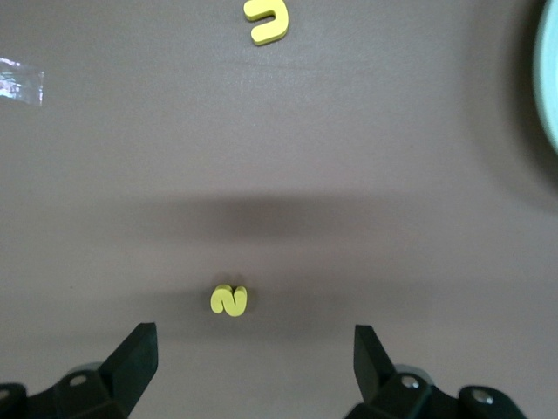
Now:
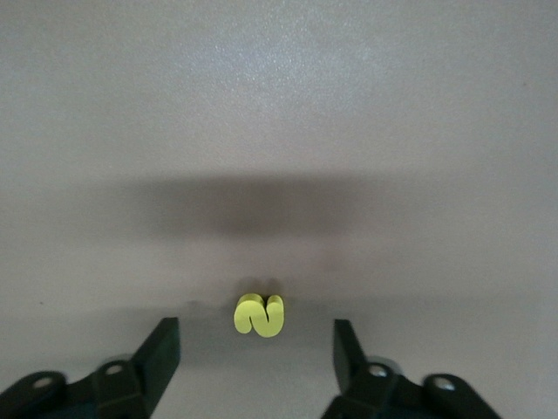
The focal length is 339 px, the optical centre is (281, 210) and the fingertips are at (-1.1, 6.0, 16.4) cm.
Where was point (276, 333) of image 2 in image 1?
[241, 313]
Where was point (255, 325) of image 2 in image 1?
[227, 307]
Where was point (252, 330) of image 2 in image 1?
[223, 311]
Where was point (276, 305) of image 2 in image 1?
[241, 292]
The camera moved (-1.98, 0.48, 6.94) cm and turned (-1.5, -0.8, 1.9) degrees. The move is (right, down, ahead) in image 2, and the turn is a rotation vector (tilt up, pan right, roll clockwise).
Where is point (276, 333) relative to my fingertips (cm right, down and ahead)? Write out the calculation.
In image 1: (241, 313)
Lens distortion: small
With the camera's turn undone = (241, 313) rotated by (1.5, 0.8, -1.9) degrees = (249, 304)
Parallax in y = 304 - 333 = -29 px
Pixels from centre = 304 - 210 = 94 px
Depth = (focal length · move down - pixels from centre · move ahead) / parallax = (339 · 0.48 - 94 · 6.94) / (-29) = (162.72 - 652.36) / (-29) = -489.64 / (-29) = 16.9 cm
Right of the camera = (x - centre x) · depth / focal length = (276 - 281) · 16.9 / 339 = -0.2 cm
Down from the camera = (y - centre y) · depth / focal length = (333 - 210) · 16.9 / 339 = 6.1 cm
Offset = (right, down, depth) - fingertips = (-0.2, 6.1, 16.9) - (-1.1, 6.0, 16.4) = (0.9, 0.1, 0.5) cm
Between the fingers? yes
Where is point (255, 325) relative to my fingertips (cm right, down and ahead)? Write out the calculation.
In image 1: (227, 307)
Lens distortion: small
With the camera's turn undone = (227, 307) rotated by (1.5, 0.8, -1.9) degrees = (235, 299)
Parallax in y = 299 - 325 = -26 px
Pixels from centre = 299 - 210 = 89 px
Depth = (focal length · move down - pixels from centre · move ahead) / parallax = (339 · 0.48 - 89 · 6.94) / (-26) = (162.72 - 617.66) / (-26) = -454.94 / (-26) = 17.5 cm
Right of the camera = (x - centre x) · depth / focal length = (255 - 281) · 17.5 / 339 = -1.3 cm
Down from the camera = (y - centre y) · depth / focal length = (325 - 210) · 17.5 / 339 = 5.9 cm
Offset = (right, down, depth) - fingertips = (-1.3, 5.9, 17.5) - (-1.1, 6.0, 16.4) = (-0.2, -0.1, 1.1) cm
Between the fingers? maybe
